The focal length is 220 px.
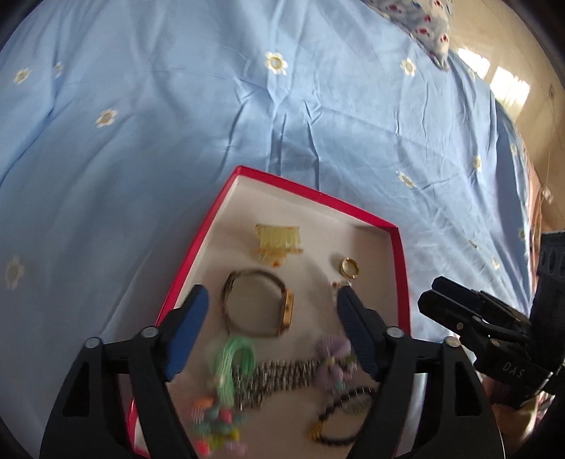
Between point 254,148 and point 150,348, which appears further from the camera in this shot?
point 254,148

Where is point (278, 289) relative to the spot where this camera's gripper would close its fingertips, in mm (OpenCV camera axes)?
(6, 15, 57)

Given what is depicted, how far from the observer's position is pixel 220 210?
8.24 inches

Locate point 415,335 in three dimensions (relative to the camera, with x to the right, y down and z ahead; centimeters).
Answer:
(16.1, 11.6, 18.7)

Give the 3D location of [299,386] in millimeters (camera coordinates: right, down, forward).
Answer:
(22, 123, 142)

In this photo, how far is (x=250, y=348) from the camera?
146 millimetres

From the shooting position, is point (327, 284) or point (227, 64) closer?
point (327, 284)

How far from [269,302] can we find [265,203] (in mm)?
110

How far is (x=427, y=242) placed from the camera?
26.8 centimetres

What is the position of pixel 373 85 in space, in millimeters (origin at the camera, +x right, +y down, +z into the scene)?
(210, -306, 343)

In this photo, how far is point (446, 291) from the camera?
14.7 cm

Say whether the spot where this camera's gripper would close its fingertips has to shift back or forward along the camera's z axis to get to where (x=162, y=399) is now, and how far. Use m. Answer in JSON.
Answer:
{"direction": "back", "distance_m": 0.089}

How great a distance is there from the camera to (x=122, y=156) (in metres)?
0.247

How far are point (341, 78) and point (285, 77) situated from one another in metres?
0.119

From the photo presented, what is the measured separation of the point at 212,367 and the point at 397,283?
20.4 centimetres

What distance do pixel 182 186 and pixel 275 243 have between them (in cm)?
13.9

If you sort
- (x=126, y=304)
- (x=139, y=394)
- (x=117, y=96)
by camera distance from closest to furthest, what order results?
(x=139, y=394)
(x=126, y=304)
(x=117, y=96)

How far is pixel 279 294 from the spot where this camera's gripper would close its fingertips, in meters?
0.058

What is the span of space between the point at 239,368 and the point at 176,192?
0.195 metres

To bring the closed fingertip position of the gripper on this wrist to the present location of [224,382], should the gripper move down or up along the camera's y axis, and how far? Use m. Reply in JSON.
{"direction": "down", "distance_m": 0.065}

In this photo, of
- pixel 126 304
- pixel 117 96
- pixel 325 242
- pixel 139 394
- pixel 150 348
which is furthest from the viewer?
pixel 117 96

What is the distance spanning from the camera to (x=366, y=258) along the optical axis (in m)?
0.234

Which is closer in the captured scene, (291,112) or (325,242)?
(325,242)

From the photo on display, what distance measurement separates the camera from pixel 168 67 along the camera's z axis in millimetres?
274

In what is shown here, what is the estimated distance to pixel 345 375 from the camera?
0.142 meters

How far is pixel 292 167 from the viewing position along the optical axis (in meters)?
0.307

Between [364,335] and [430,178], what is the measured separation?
46.1 cm
